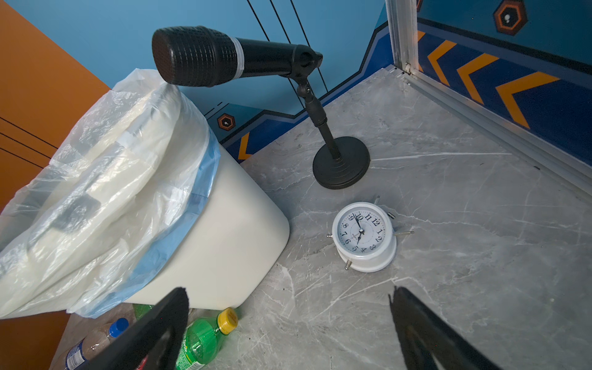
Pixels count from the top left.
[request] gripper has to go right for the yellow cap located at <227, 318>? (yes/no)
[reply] No.
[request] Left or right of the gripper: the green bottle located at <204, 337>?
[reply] Left!
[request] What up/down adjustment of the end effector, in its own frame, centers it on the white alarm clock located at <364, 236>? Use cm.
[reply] It's 11.0 centimeters down.
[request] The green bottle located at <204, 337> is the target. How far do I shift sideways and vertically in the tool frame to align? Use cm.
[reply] It's 12.6 centimeters left and 25.5 centimeters down.
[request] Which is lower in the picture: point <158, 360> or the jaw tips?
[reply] Point <158, 360> is lower in the picture.
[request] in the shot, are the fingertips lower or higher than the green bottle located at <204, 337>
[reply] In the shot, the fingertips appear higher than the green bottle located at <204, 337>.
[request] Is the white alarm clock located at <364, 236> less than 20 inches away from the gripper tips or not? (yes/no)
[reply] Yes.
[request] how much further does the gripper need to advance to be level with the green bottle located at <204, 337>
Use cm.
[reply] About 12.1 centimeters.
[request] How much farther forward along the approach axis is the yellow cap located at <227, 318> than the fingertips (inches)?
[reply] Roughly 5.4 inches ahead of the tips.
